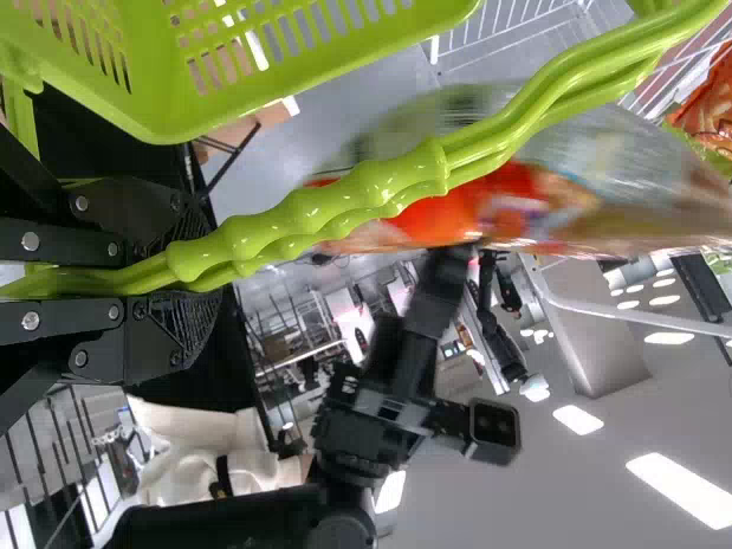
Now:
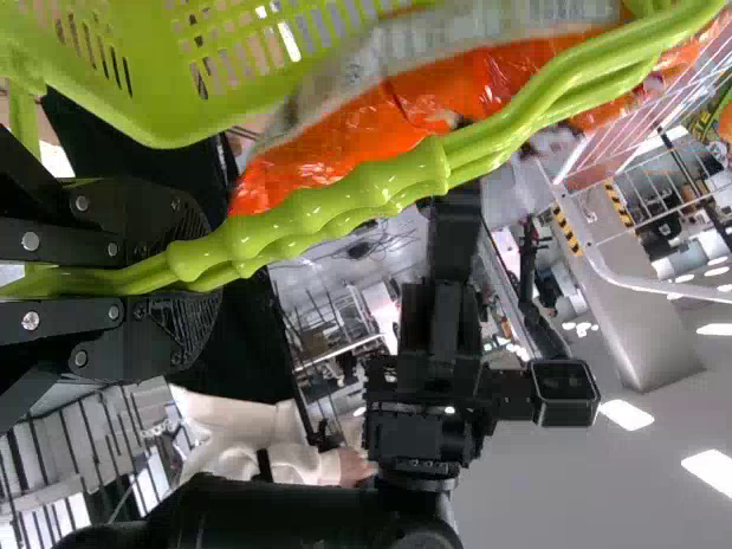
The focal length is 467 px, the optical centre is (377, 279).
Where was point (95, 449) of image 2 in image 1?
[40, 457]
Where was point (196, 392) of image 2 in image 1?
[155, 403]
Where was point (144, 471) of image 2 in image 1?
[94, 480]
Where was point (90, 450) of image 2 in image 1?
[35, 458]
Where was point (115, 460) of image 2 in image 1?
[62, 469]
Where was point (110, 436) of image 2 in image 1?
[57, 442]
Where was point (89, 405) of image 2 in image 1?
[35, 410]
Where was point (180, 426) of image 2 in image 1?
[134, 433]
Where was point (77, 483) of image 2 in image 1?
[19, 493]
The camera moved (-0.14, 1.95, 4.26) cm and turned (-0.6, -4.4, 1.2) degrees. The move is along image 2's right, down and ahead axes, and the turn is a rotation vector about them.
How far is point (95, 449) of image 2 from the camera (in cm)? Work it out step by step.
Match in image 1: (40, 457)
Lens distortion: small
Corrected for the turn = (40, 457) rotated by (0.6, 4.4, -1.2) degrees = (96, 449)
Disparity in x = 96 - 95 = 1 px, too small to triangulate
Depth by eye ≈ 588.6 cm
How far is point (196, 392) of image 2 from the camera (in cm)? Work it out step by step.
Match in image 1: (155, 403)
Lens distortion: small
Corrected for the turn = (155, 403) rotated by (0.6, 4.4, -1.2) degrees = (200, 398)
Disparity in y = 398 - 392 = 6 px, too small to triangulate
Depth by eye ≈ 132.5 cm
